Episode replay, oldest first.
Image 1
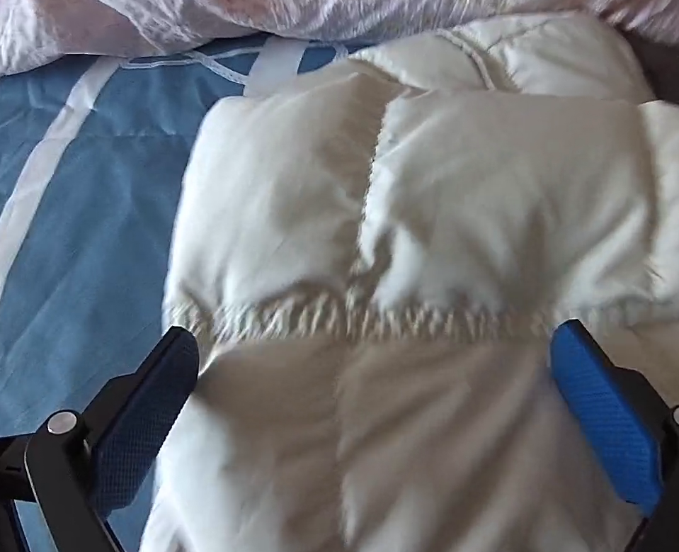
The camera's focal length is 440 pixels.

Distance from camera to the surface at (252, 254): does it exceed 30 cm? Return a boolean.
False
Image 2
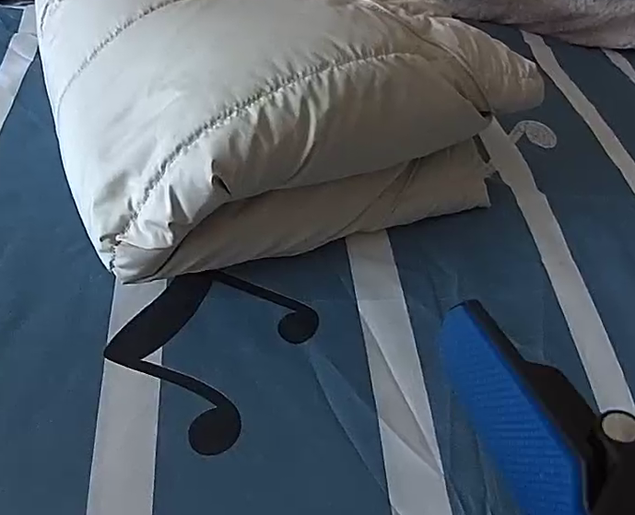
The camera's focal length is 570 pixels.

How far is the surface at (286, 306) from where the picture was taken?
30.4 cm
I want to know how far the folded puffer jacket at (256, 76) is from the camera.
24.7 cm
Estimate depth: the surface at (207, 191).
23.8 cm
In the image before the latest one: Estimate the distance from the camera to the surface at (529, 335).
11.2 cm
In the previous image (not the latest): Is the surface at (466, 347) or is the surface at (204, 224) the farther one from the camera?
The surface at (204, 224)
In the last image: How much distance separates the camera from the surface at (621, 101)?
51.8 cm
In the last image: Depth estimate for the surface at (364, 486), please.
24.6 cm
